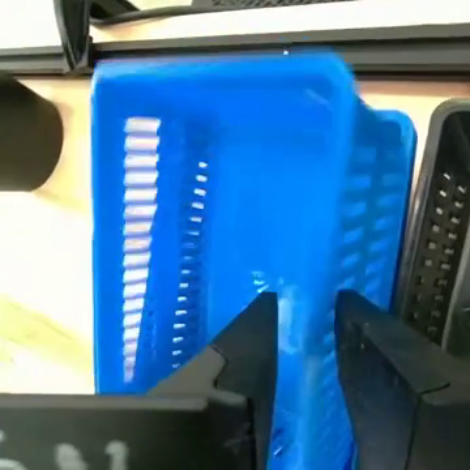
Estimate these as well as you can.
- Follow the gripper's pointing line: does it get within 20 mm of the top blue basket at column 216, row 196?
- No
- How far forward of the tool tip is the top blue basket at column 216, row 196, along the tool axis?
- ~98 mm
